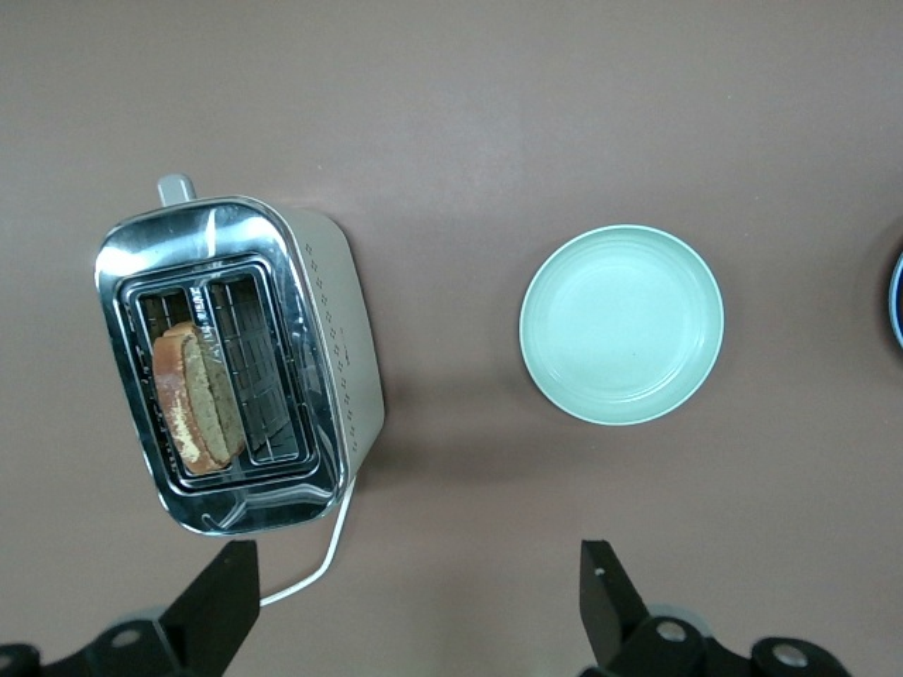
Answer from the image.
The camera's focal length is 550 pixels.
Prompt: camera frame is x right, y down, z forward. where is the toaster, in m?
Response: (-0.135, -0.048, 0.379)

